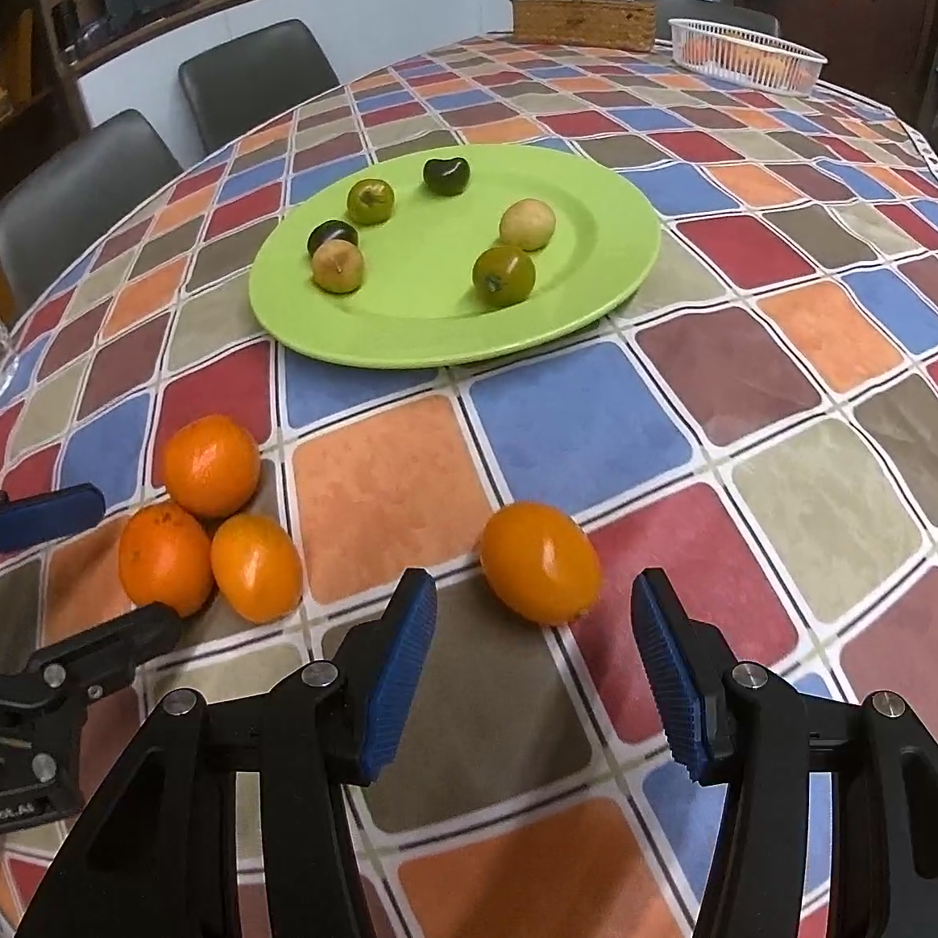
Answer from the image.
Judging by the image, how wide do you think the lone orange located at (541, 562) is? (Unit: cm) 3.8 cm.
Let me know the depth of the lone orange located at (541, 562). (Unit: cm) 12.8 cm.
